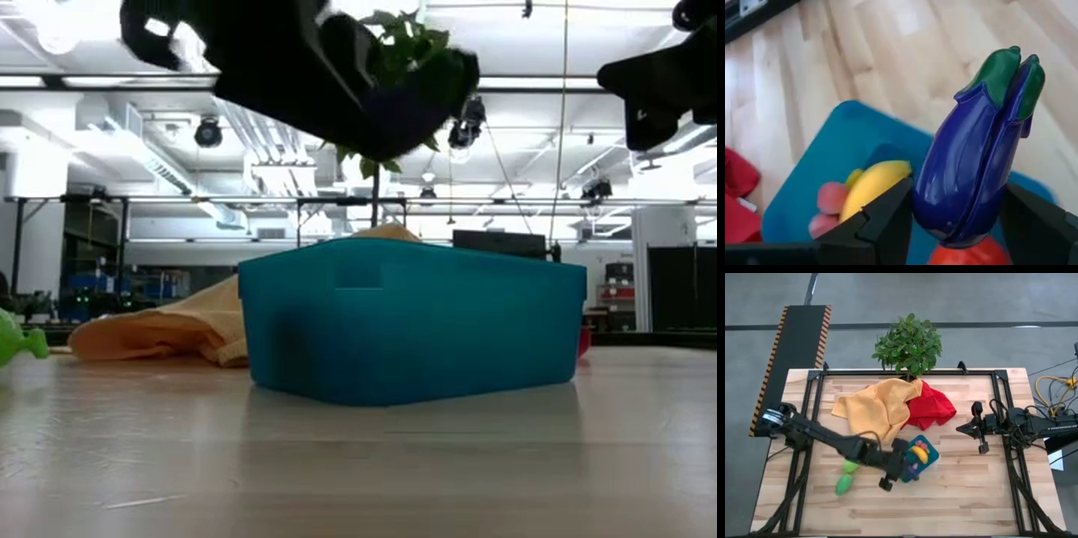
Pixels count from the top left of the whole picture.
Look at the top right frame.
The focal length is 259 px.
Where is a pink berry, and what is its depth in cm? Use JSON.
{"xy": [829, 197], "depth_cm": 22.6}
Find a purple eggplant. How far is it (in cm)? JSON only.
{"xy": [973, 165], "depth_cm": 10.2}
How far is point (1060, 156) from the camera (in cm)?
23.5
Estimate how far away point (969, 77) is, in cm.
29.4
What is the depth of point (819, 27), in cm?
41.2
